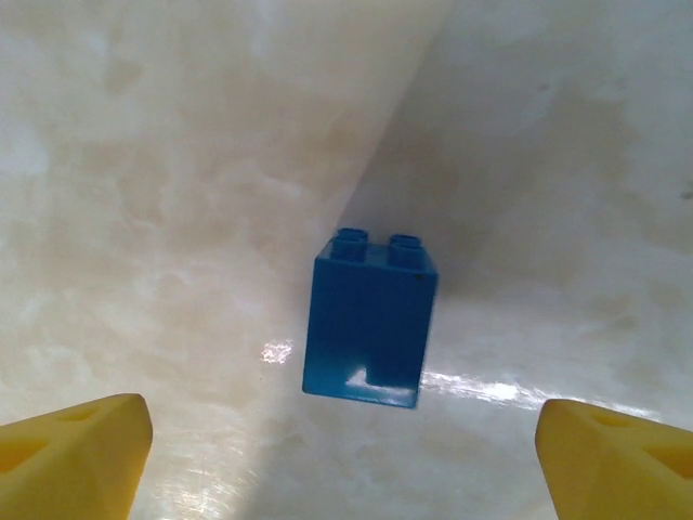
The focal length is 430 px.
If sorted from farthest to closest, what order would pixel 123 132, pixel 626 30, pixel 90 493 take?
1. pixel 123 132
2. pixel 626 30
3. pixel 90 493

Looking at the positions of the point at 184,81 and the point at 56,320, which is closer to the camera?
the point at 184,81

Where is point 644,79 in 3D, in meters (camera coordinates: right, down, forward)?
(0.087, -0.052, 0.119)

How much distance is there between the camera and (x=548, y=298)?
0.136 meters

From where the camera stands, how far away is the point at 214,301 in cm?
14.8

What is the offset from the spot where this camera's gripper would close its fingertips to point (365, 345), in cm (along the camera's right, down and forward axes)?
(0.6, -1.3, 1.7)

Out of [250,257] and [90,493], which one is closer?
[90,493]

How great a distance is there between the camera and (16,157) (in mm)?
144

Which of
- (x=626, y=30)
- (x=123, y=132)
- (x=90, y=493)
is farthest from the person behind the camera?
(x=123, y=132)

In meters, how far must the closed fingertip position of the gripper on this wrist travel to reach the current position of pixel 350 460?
0.073

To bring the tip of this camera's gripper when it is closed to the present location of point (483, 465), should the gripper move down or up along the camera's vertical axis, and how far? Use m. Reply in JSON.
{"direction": "down", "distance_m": 0.038}

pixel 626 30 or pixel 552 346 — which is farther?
pixel 552 346

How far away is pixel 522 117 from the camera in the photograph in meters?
0.125

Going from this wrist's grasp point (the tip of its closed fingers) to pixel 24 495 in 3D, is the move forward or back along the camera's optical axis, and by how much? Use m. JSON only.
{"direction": "back", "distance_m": 0.035}

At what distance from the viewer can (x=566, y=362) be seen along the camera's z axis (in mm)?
140

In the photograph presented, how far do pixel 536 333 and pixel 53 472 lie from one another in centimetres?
13.1

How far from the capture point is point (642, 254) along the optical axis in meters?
0.130

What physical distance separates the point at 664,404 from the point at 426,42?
0.455 feet

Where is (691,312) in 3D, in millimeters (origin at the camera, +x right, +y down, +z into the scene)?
(110, 15, 132)

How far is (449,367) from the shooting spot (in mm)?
144

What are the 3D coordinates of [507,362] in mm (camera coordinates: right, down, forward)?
(56, 33, 142)

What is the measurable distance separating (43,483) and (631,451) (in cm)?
9.1

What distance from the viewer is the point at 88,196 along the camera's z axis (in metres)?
0.144

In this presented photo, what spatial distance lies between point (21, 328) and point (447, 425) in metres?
0.161

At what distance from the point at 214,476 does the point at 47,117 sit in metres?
0.142

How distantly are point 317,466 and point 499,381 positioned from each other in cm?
7.3

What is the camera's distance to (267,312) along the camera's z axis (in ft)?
0.481
